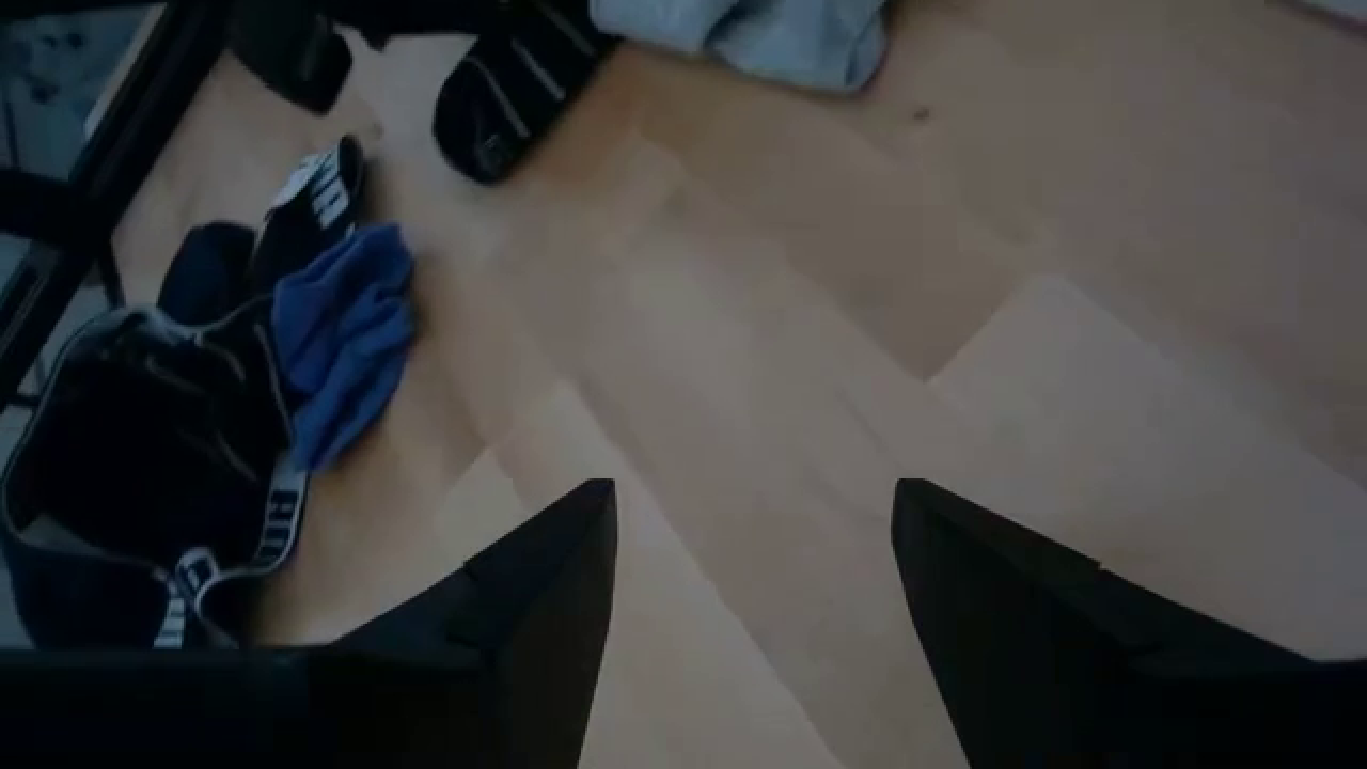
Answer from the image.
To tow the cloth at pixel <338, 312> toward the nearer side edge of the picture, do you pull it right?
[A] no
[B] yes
A
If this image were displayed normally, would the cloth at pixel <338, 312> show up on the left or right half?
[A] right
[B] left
B
